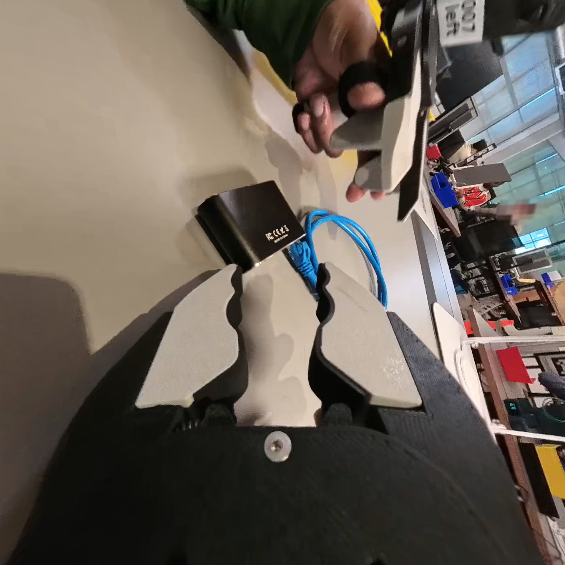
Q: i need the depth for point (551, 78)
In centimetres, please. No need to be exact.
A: I'd say 496 centimetres.
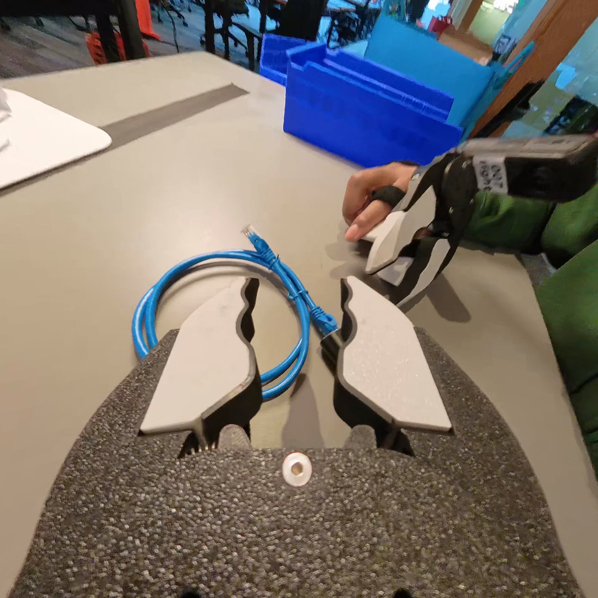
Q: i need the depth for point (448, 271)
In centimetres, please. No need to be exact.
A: I'd say 33 centimetres.
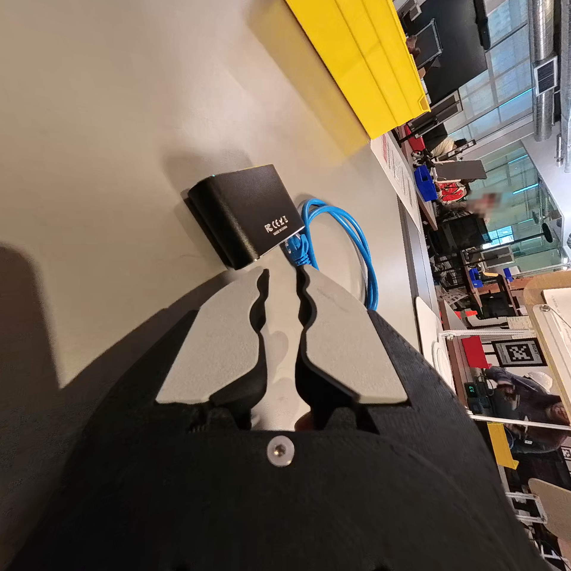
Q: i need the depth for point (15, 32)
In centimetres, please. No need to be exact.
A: I'd say 10 centimetres.
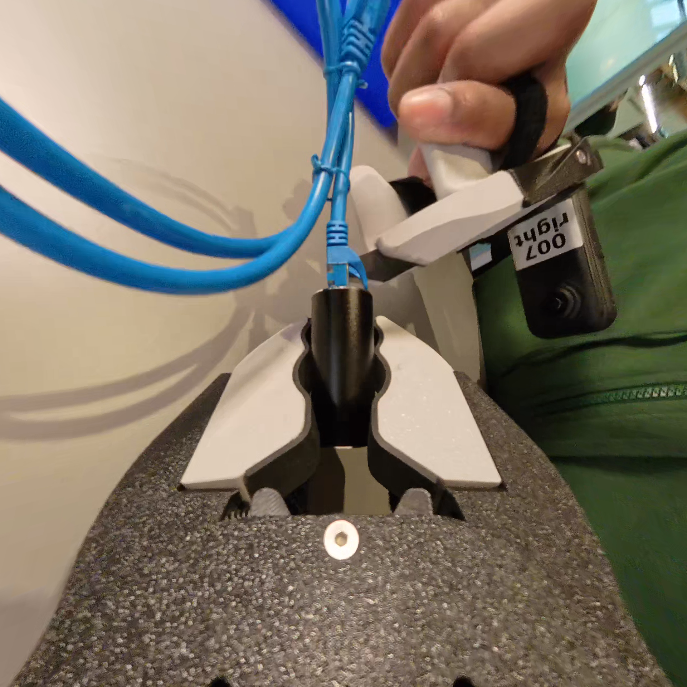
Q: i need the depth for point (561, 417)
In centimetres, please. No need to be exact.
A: I'd say 24 centimetres.
